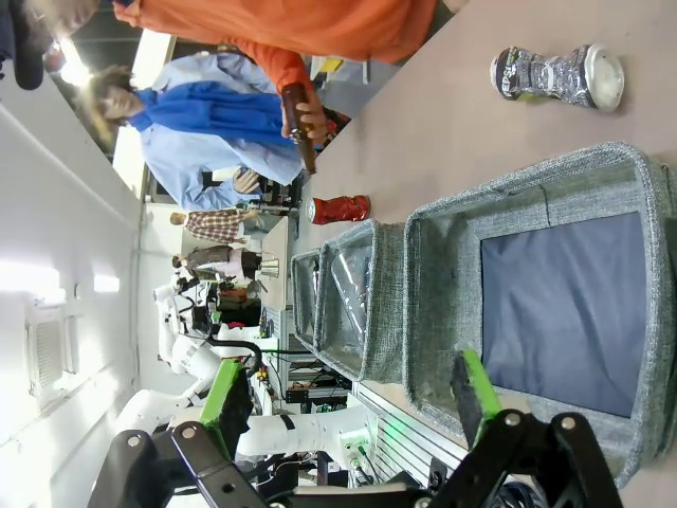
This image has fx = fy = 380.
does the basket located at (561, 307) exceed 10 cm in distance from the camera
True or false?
True
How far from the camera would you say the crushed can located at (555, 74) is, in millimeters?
I'd estimate 261 mm.
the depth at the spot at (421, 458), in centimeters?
75.4 cm from the camera.
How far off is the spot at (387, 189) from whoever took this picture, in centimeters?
68.5 cm from the camera.
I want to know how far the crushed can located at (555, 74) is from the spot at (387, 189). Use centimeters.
approx 43.5 cm
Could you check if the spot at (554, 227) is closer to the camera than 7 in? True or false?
False
